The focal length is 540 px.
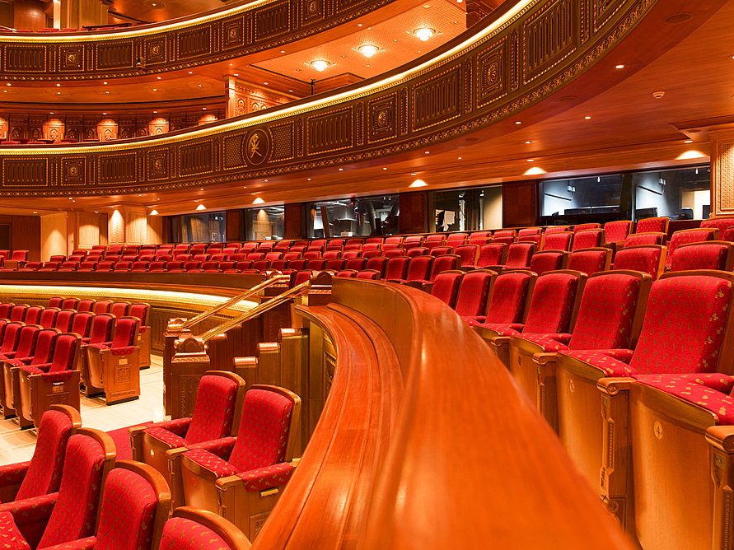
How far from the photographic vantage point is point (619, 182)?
7153mm

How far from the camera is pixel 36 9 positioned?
13063 mm

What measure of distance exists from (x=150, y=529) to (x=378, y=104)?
672 cm

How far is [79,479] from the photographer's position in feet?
4.88

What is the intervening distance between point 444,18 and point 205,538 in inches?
360

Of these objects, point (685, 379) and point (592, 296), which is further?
point (592, 296)

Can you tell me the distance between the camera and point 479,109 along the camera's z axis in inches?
219

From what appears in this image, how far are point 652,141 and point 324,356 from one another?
18.3 ft

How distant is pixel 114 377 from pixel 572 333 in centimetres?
399

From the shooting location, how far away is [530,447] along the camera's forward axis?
0.30 metres

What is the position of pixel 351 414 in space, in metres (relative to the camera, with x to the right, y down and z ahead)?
(-0.03, 0.27, 1.04)

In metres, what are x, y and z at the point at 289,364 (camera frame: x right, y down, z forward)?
(-0.44, 0.50, 2.99)

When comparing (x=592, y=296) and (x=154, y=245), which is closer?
(x=592, y=296)

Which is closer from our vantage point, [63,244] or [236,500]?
[236,500]

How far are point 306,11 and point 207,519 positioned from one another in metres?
9.29

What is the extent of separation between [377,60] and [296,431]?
31.8 ft

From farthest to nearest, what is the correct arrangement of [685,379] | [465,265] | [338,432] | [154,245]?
[154,245]
[465,265]
[685,379]
[338,432]

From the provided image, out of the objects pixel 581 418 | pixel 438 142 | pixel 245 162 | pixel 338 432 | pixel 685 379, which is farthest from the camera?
pixel 245 162

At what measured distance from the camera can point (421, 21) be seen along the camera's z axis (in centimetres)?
876

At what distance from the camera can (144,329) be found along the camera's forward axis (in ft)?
18.3

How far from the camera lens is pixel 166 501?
3.69 feet

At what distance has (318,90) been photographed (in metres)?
11.4

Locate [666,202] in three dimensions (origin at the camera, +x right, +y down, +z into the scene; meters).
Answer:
(3.76, -0.92, 6.84)
